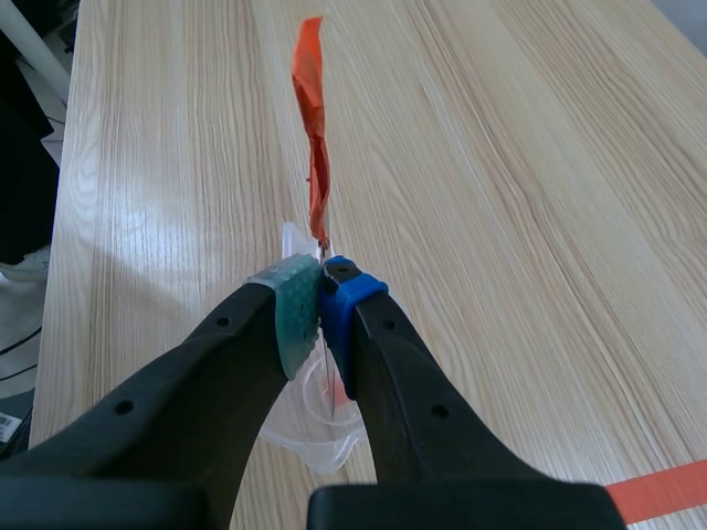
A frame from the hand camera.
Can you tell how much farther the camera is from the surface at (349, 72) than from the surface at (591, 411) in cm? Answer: About 15.5 centimeters.
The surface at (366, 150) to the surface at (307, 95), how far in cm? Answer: Just about 27.0 centimeters.
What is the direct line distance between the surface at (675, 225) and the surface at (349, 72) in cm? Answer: I get 31.2 centimeters.
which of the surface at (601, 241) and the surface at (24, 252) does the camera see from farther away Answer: the surface at (24, 252)
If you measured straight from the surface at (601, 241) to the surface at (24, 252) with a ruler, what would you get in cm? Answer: approx 123.7 centimeters
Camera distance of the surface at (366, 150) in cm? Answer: About 37.7 centimeters from the camera.
